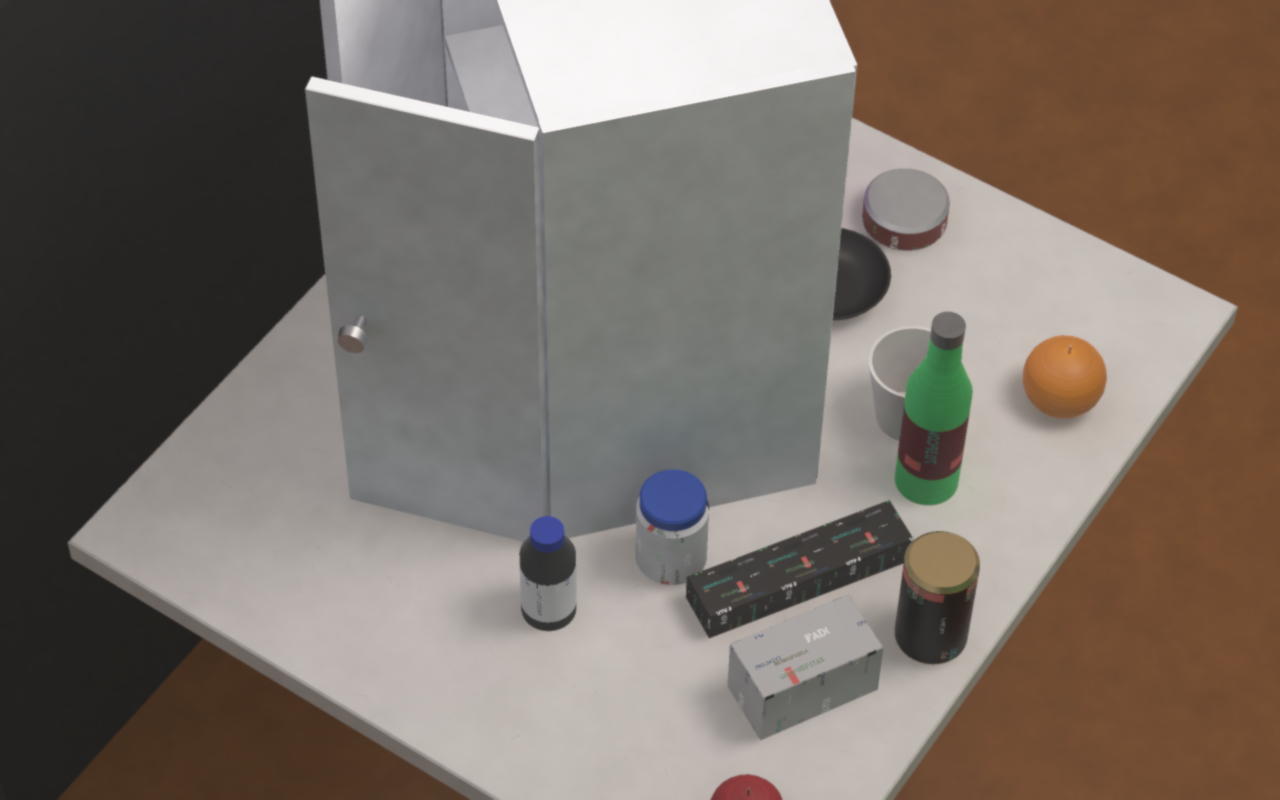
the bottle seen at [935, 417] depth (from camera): 9.1 ft
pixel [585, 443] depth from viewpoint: 9.0 ft
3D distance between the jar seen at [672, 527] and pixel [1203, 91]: 5.6 ft
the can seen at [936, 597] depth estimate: 8.8 ft
